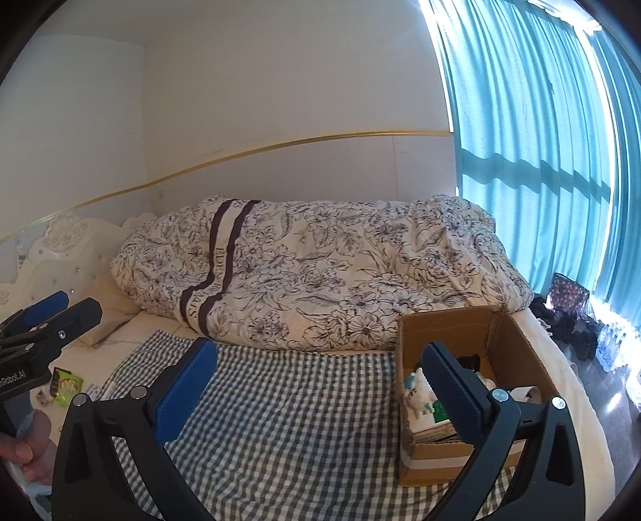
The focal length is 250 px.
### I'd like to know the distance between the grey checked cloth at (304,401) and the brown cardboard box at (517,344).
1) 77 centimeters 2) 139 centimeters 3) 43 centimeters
3)

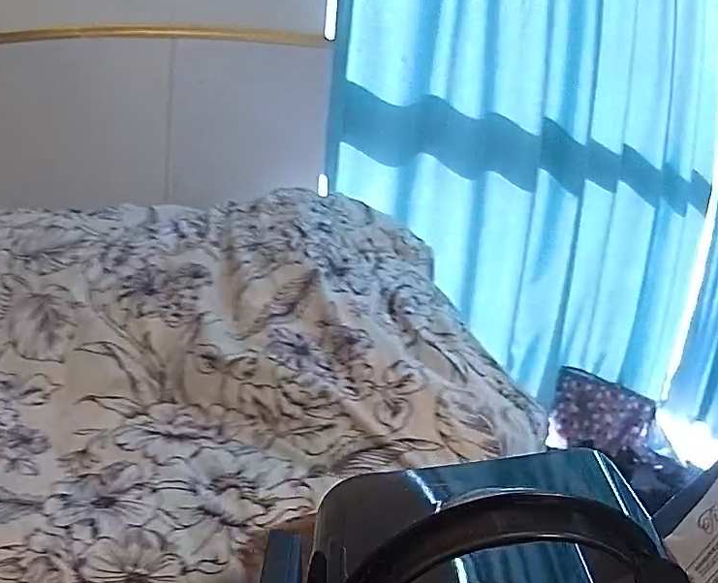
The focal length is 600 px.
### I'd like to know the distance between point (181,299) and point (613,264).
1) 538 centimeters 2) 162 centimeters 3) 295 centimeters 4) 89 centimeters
2)

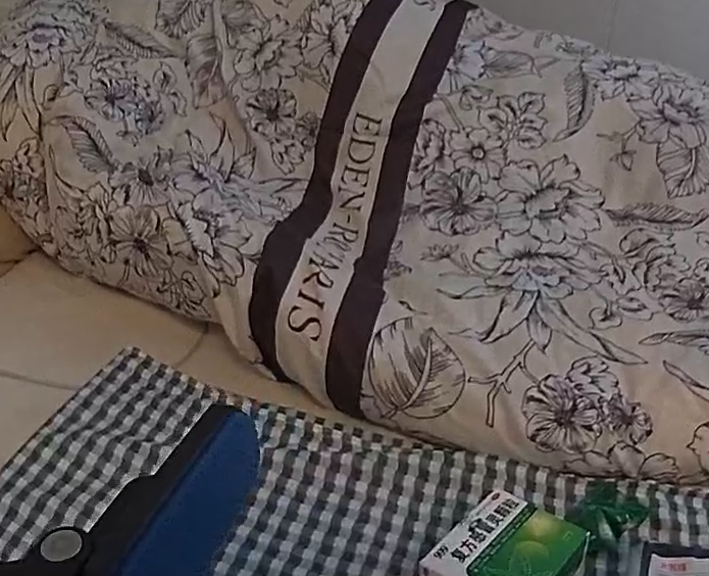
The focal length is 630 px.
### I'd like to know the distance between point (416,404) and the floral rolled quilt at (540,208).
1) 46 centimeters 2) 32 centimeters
2)

